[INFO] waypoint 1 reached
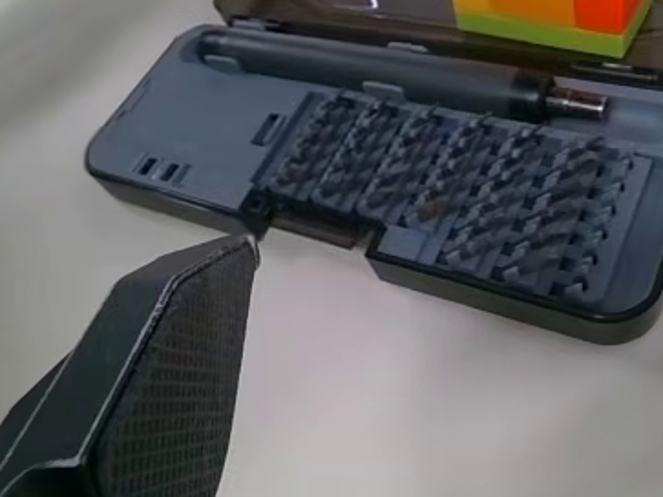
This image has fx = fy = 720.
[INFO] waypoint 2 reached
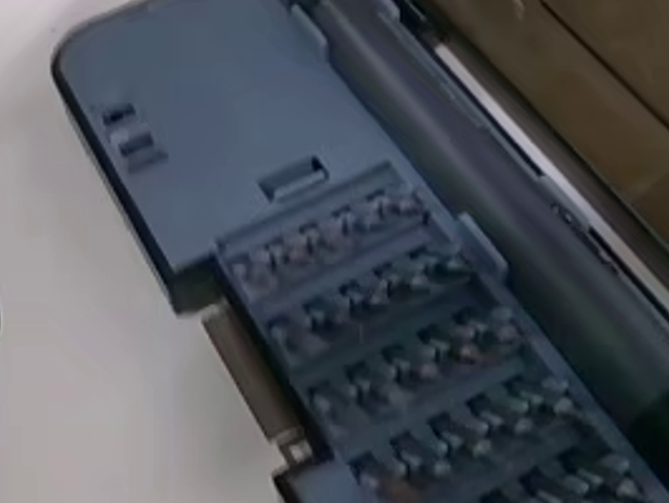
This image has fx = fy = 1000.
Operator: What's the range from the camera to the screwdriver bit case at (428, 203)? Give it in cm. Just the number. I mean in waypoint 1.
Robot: 21.2
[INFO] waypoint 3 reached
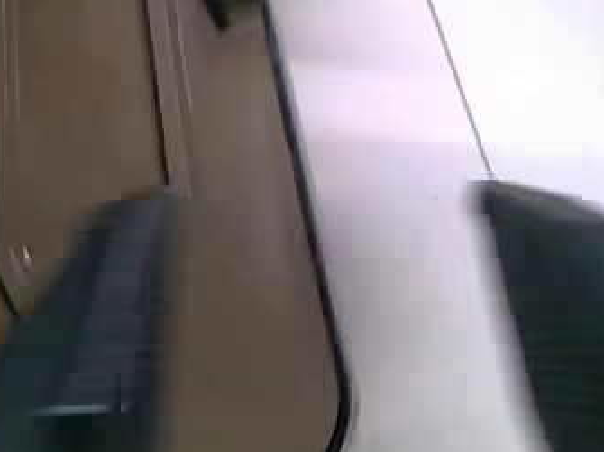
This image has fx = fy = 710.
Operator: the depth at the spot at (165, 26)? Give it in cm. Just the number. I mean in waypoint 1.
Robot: 33.1
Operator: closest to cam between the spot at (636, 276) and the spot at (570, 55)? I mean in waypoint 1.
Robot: spot at (636, 276)
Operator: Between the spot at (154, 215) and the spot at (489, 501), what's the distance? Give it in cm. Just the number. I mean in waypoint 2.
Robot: 8.7
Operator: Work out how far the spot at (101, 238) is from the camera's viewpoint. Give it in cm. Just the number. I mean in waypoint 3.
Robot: 8.2
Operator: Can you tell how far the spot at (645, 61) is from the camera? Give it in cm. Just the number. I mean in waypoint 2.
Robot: 21.8
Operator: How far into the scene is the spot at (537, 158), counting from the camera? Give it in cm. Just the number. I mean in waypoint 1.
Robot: 21.1
